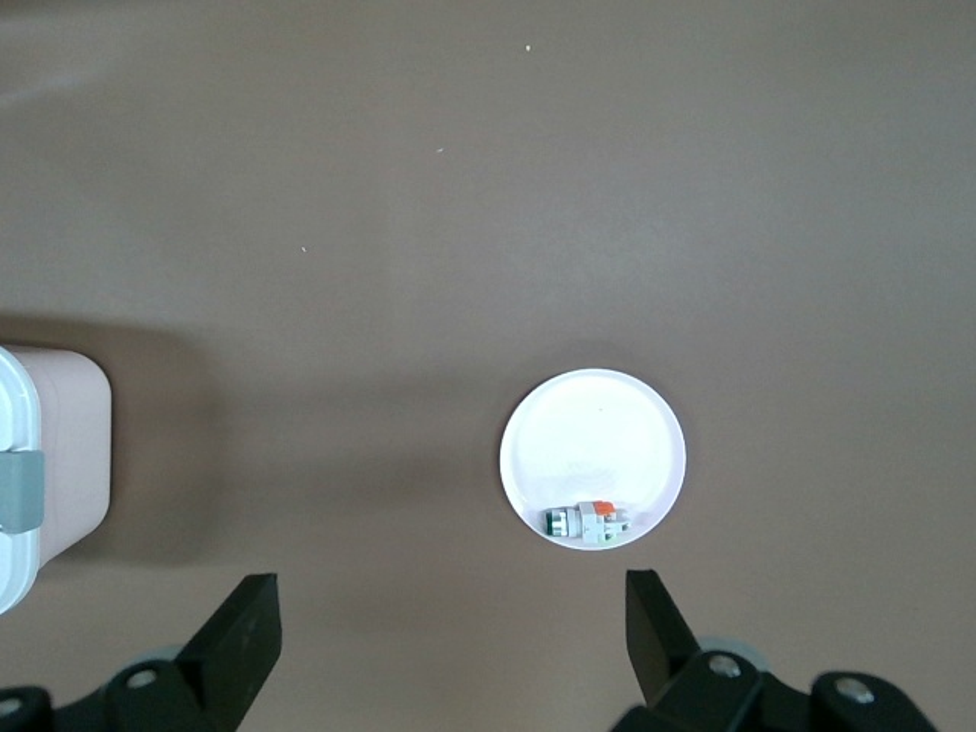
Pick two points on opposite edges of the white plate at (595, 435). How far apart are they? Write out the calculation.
True span ≈ 18.4 cm
Edge pixels: (500, 459), (685, 459)
Span in the image = 685 - 500 = 185 px
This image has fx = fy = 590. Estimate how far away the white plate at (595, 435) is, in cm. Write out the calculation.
Depth = focal length * true span / span in the image = 590 * 18.4 / 185 = 58.7 cm
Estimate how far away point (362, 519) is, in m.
0.62
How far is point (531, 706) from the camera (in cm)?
63.0
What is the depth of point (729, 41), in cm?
56.1
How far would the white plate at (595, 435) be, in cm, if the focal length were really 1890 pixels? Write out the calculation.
Depth = focal length * true span / span in the image = 1890 * 18.4 / 185 = 188.0 cm
